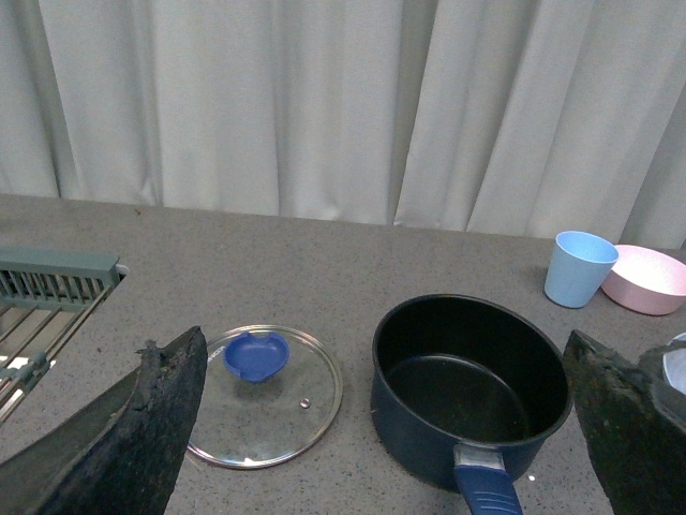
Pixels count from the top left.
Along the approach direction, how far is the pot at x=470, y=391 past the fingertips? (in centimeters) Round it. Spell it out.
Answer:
Twenty-three centimetres.
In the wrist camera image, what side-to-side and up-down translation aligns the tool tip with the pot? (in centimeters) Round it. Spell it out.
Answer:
Right: twelve centimetres, down: twenty-six centimetres.
